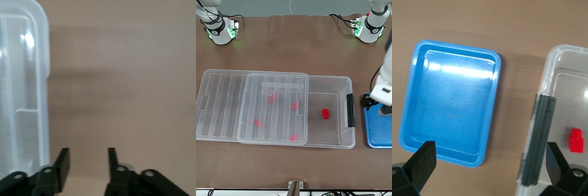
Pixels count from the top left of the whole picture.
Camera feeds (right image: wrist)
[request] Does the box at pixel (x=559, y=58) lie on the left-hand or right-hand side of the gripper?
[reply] right
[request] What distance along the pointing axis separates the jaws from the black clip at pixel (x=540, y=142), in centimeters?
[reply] 18.6 centimeters
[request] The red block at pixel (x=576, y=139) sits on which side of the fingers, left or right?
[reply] right
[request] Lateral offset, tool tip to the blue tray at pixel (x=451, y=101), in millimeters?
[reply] left 144 millimeters
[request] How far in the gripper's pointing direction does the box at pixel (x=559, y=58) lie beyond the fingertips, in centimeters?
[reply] 21.5 centimeters
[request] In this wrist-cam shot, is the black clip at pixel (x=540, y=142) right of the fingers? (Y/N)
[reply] Y
